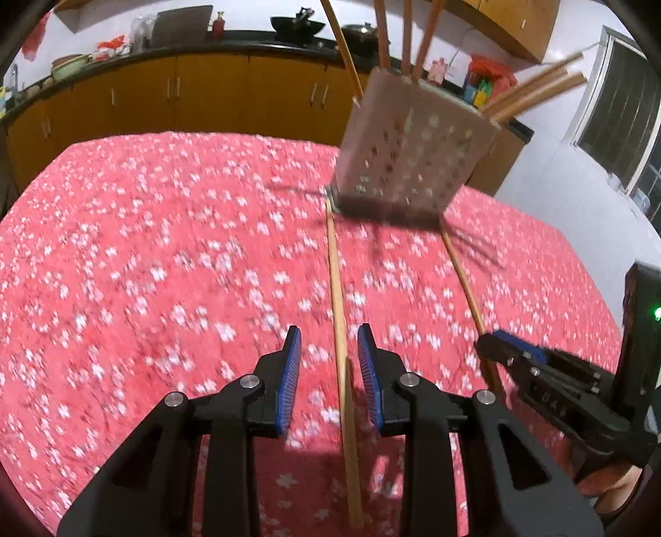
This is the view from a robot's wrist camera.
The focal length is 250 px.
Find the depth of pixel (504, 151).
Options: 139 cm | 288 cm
139 cm

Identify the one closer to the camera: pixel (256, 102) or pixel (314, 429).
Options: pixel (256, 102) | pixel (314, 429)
pixel (314, 429)

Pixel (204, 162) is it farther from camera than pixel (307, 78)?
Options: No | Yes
No

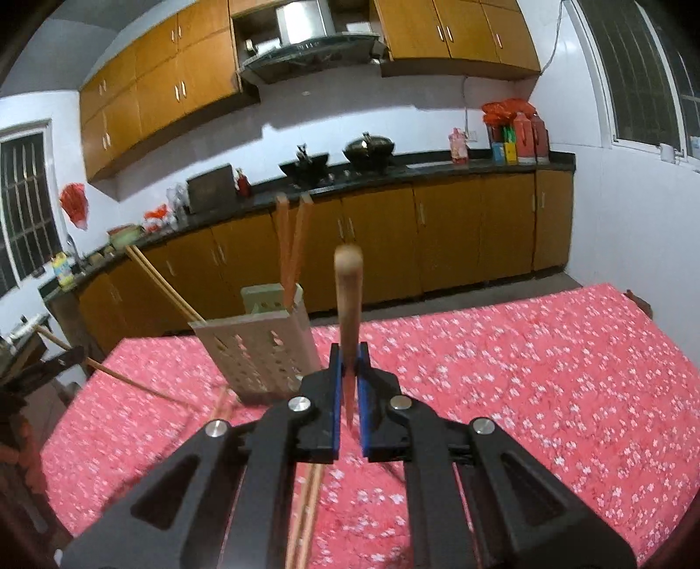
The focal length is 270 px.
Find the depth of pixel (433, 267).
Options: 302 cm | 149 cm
149 cm

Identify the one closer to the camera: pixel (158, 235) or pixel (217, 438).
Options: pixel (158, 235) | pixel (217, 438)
pixel (217, 438)

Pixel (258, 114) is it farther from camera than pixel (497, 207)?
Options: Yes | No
Yes

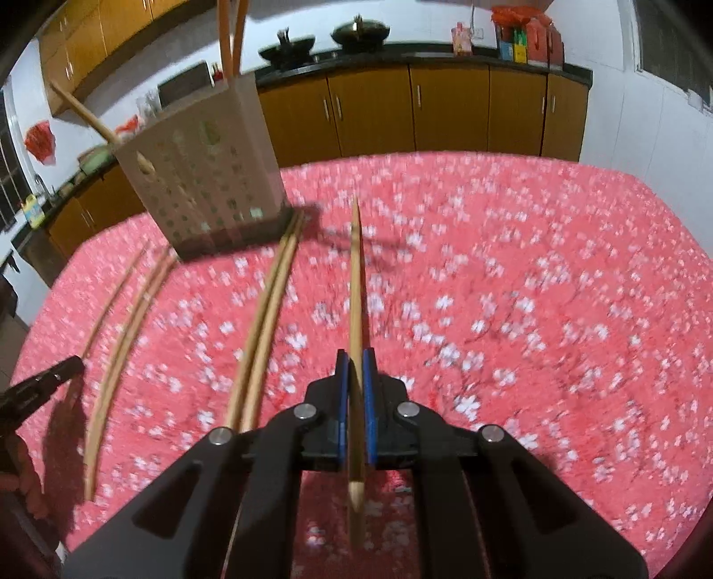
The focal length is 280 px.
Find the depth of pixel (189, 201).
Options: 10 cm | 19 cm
19 cm

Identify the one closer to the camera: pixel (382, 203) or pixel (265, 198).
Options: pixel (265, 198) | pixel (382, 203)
pixel (265, 198)

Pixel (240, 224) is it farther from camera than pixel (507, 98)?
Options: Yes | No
No

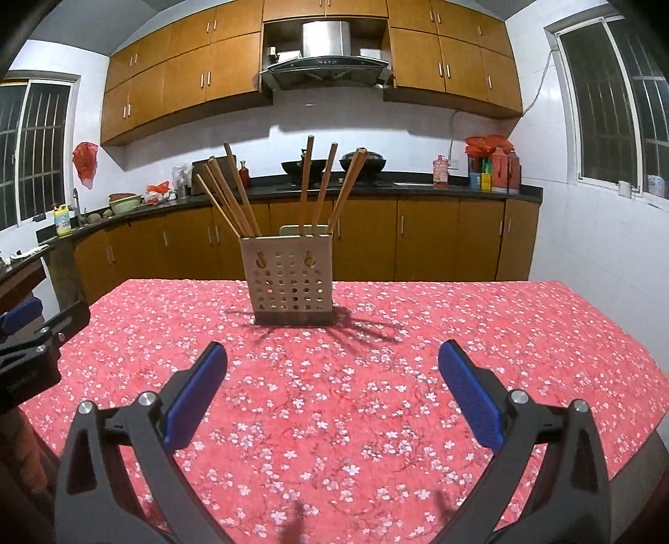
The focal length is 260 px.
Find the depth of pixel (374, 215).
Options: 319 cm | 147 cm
147 cm

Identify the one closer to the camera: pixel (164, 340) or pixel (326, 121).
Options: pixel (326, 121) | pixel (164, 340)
pixel (164, 340)

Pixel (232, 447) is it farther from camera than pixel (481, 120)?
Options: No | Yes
No

